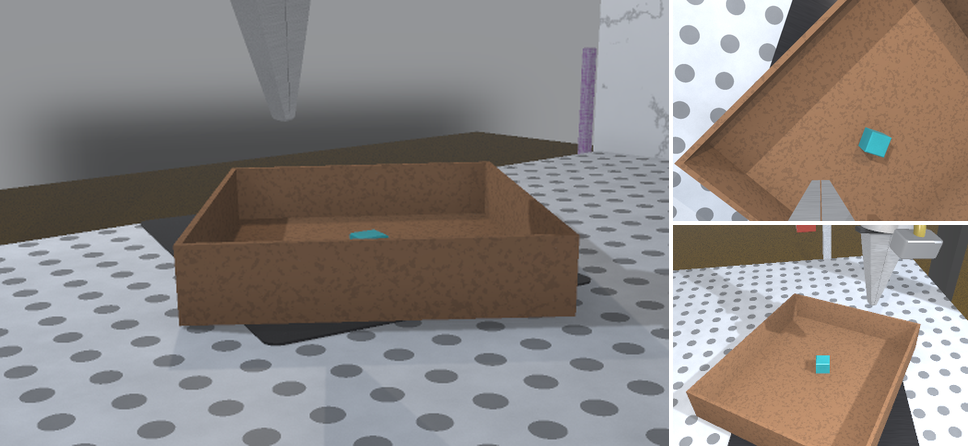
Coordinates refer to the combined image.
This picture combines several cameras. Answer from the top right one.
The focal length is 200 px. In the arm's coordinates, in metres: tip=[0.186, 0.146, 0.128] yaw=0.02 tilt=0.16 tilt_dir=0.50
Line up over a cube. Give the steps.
Cube: at (874, 142)
Going straight down, the gripper lands at: (804, 132)
Gap right in the picture ~ 0.074 m
Gap up in the picture ~ -0.008 m
Picture right, in the arm's axes = (cos(yaw), sin(yaw)) = (cos(0.02), sin(0.02)) = (1.000, 0.020)
Picture up, in the arm's axes = (-sin(yaw), cos(yaw)) = (-0.020, 1.000)
Move = gap right * picture right + gap up * picture up = 0.074 * (1.000, 0.020) + (-0.008) * (-0.020, 1.000) = (0.074, -0.007) m
New position = tip + move = (0.186, 0.146) + (0.074, -0.007) = (0.260, 0.139) m
Distance to move = sqrt(0.074**2 + (-0.007)**2) = 0.074 m
Lined up before moving (within 0.02 m)? 0.074 >= 0.02, so no
